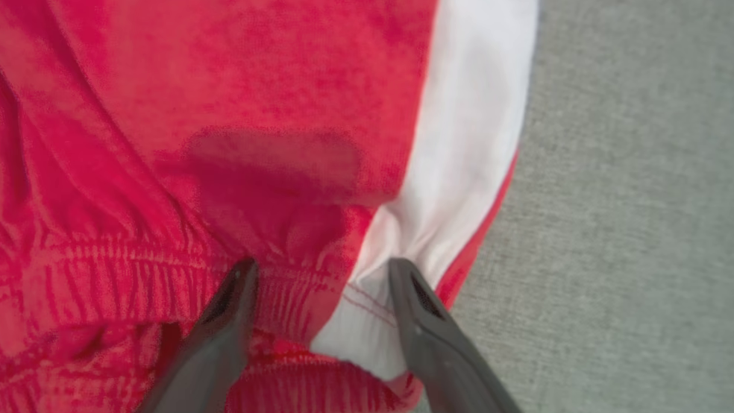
Q1. Give the depth of the red garment at (x=265, y=70) relative to the camera. Use a full sentence.
A1. The red garment at (x=265, y=70) sits 9.3 cm from the camera.

Q2. How far would I have to move to get from the red garment at (x=265, y=70) to point (x=174, y=407) in a straight line? Use a full sentence.
A2. The red garment at (x=265, y=70) and point (x=174, y=407) sit about 7.7 cm from each other.

Q3. Say the depth of point (x=571, y=186). Use a full sentence.
A3. The camera sees point (x=571, y=186) at a depth of 10.7 cm.

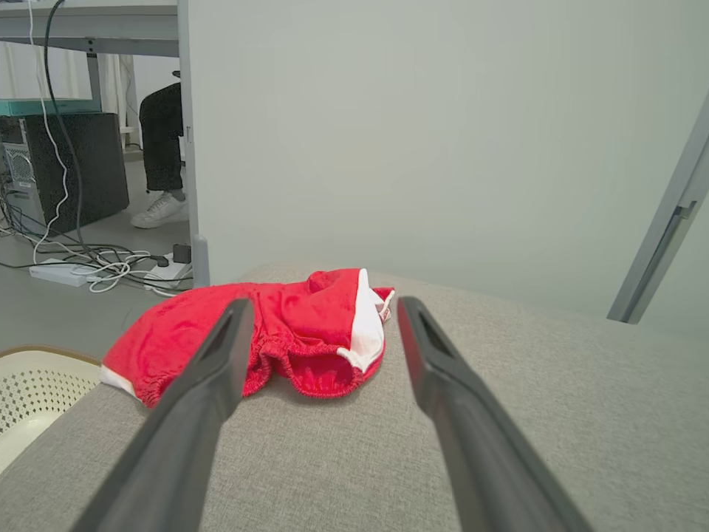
Q4. Give the depth of point (x=167, y=182) relative to the camera. Use a full sentence.
A4. Point (x=167, y=182) sits 166.4 cm from the camera.

Q5. How far would I have to move to get from the shorts at (x=304, y=333) to the black computer tower at (x=55, y=170) in a straight line? Use a full sentence.
A5. The shorts at (x=304, y=333) and the black computer tower at (x=55, y=170) sit about 157.5 cm from each other.

Q6. Say the depth of the shorts at (x=304, y=333). Use a full sentence.
A6. The camera sees the shorts at (x=304, y=333) at a depth of 33.4 cm.

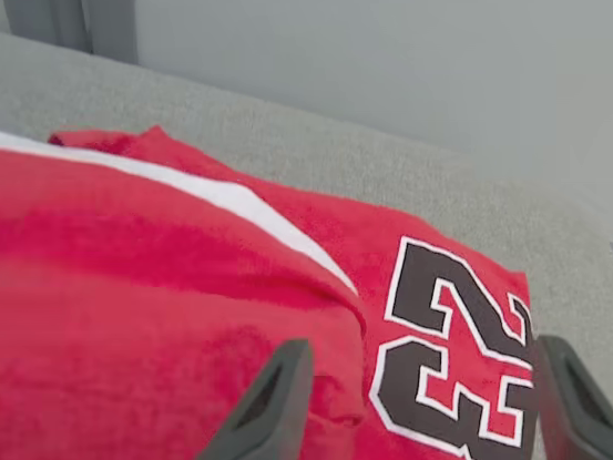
Q7. Give the depth of point (x=512, y=249) relative to the camera. Use a full sentence.
A7. Point (x=512, y=249) sits 29.7 cm from the camera.

Q8. How far would I have to move to get from point (x=116, y=340) to point (x=441, y=363) in a straight line? Use a full sentence.
A8. Point (x=116, y=340) and point (x=441, y=363) sit about 11.8 cm from each other.

Q9. Say the depth of point (x=563, y=26). Use a full sentence.
A9. The camera sees point (x=563, y=26) at a depth of 50.6 cm.

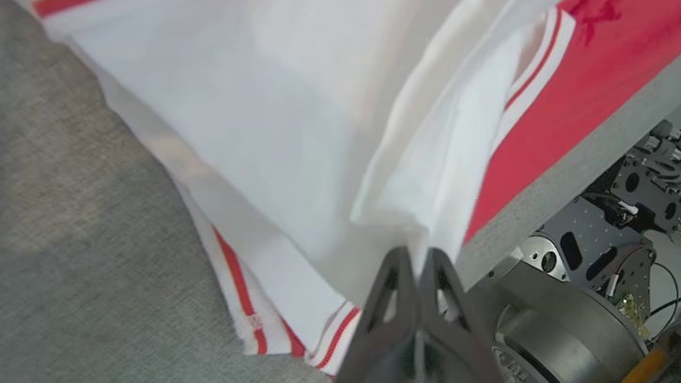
Q10. Give the depth of point (x=135, y=370) relative to the camera. Use a full sentence.
A10. Point (x=135, y=370) sits 17.2 cm from the camera.

Q11. How far would I have to move to get from point (x=192, y=151) to point (x=135, y=370) in a straight line? Use a full sentence.
A11. Point (x=192, y=151) and point (x=135, y=370) sit about 8.2 cm from each other.

Q12. Say the depth of point (x=192, y=151). Use a full sentence.
A12. The camera sees point (x=192, y=151) at a depth of 14.6 cm.

